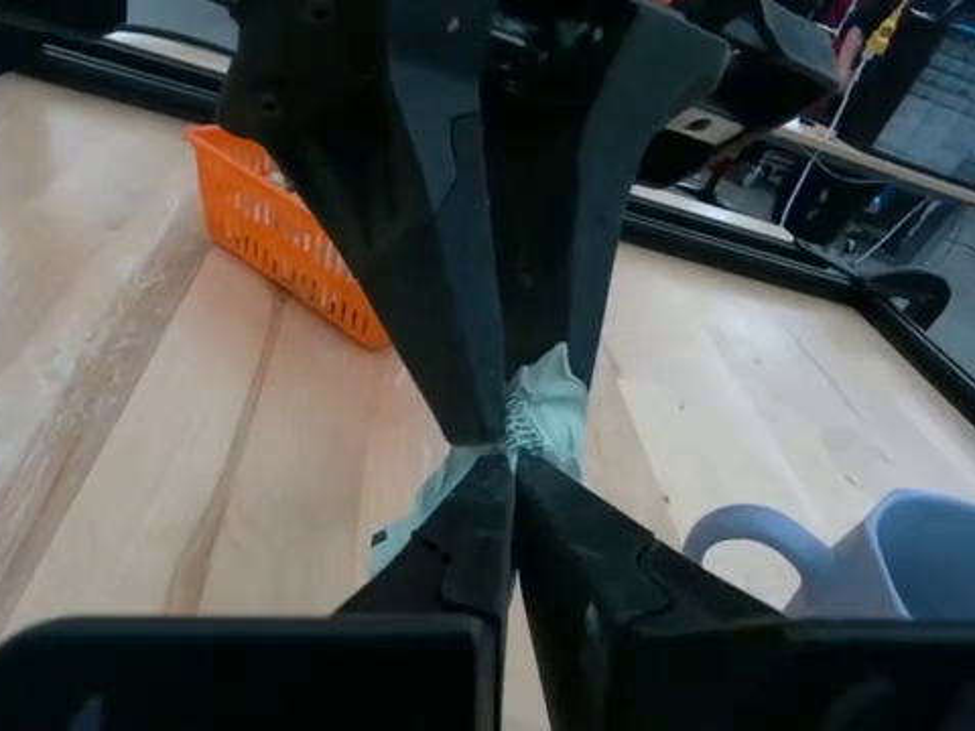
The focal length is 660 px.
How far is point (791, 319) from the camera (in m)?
0.53
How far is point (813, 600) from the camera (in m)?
0.16
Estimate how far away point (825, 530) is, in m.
0.32
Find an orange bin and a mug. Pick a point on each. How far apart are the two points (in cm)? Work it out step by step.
Orange bin: at (263, 224), depth ≈ 32.2 cm
Mug: at (935, 561), depth ≈ 18.3 cm
Offset in the image plane ≈ 25.8 cm
Depth offset = 32.2 - 18.3 = 13.9 cm
Total distance = √(offset in the image plane² + depth offset²) = √(25.8² + 13.9²) = 29.3 cm
